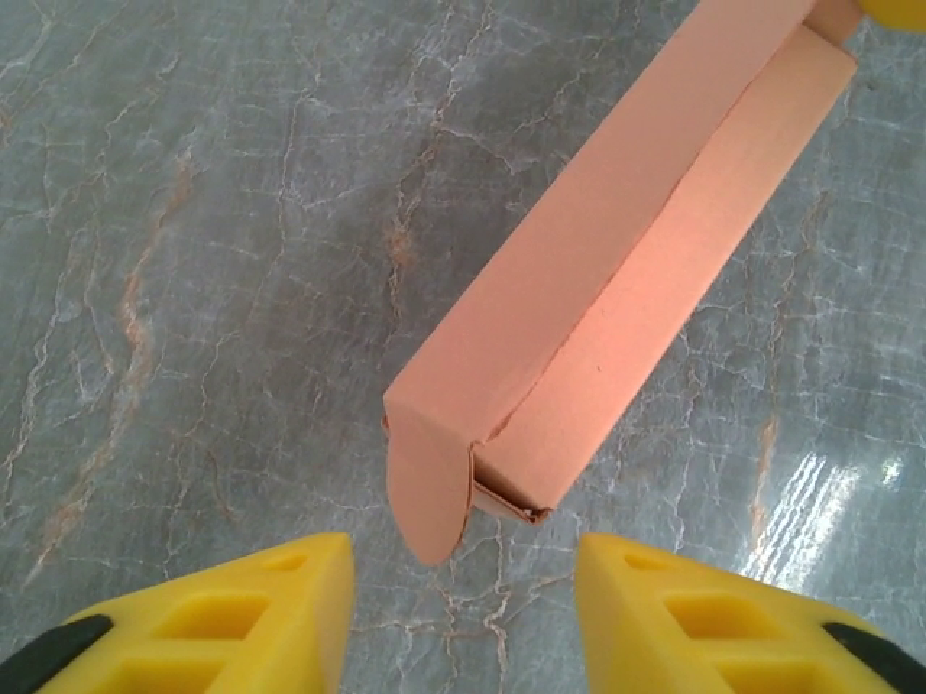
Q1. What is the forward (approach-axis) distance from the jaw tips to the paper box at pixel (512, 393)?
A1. That'd be 0.027 meters.

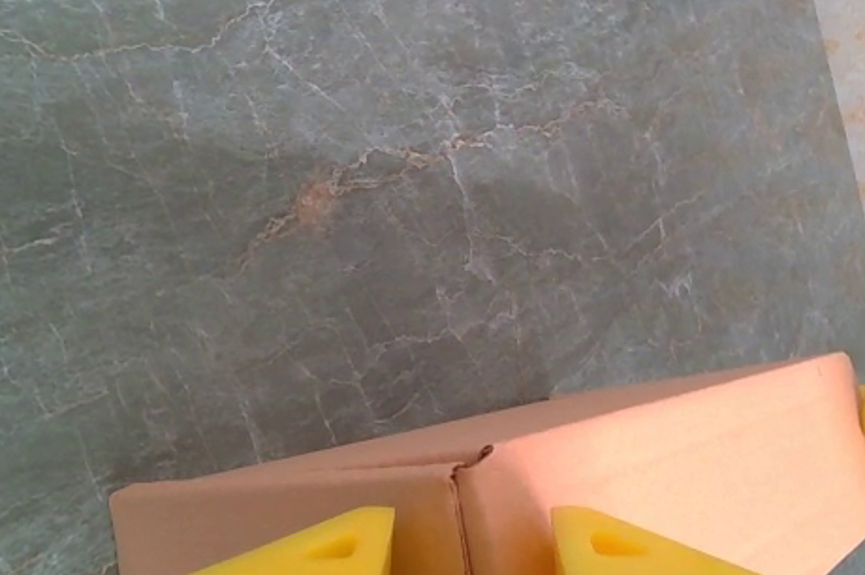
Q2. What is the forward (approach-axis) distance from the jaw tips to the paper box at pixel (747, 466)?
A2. That'd be 0.041 meters.

